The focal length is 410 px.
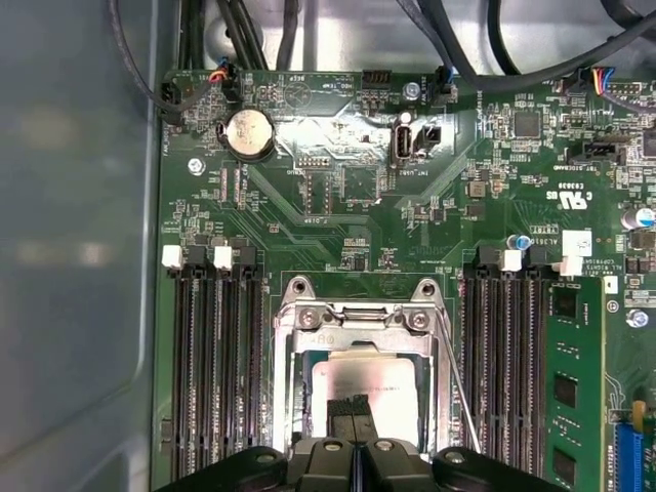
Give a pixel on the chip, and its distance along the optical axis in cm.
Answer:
(385, 395), 16.7 cm

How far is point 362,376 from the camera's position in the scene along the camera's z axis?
16.8 centimetres

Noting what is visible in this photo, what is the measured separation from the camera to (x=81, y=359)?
0.13m

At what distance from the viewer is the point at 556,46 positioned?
0.20m

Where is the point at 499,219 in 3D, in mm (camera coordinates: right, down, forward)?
(77, -13, 179)

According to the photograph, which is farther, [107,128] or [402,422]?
[402,422]

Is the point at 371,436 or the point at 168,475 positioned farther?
the point at 168,475

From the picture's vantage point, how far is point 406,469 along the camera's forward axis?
95 millimetres

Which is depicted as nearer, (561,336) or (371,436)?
(371,436)

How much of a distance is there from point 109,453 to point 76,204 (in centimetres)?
9.1

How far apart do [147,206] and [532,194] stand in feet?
0.55

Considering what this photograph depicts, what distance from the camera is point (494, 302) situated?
17.3 centimetres

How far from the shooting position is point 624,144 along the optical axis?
180 millimetres

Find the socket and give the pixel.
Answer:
[291, 395]

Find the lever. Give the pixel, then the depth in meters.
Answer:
[461, 394], 0.173 meters

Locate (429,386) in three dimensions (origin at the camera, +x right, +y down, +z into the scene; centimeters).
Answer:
(4.4, 5.8, 17.3)

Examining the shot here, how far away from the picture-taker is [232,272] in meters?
0.17

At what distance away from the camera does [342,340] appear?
0.556ft

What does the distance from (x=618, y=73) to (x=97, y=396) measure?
0.855 feet

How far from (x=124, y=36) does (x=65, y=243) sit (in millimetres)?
85
